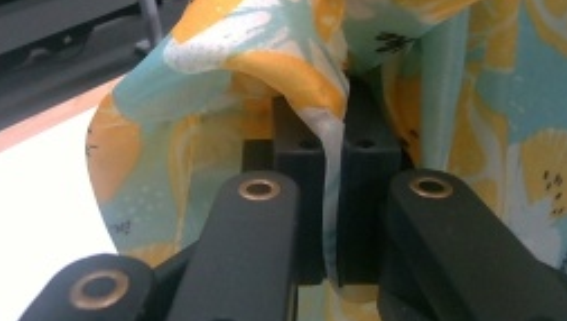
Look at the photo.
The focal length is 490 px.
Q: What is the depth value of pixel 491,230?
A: 6.9 centimeters
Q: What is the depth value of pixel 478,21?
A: 10.0 centimeters
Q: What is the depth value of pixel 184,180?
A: 12.2 centimeters
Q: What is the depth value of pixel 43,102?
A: 175.5 centimeters
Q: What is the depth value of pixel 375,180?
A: 8.8 centimeters
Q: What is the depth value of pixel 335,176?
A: 9.1 centimeters
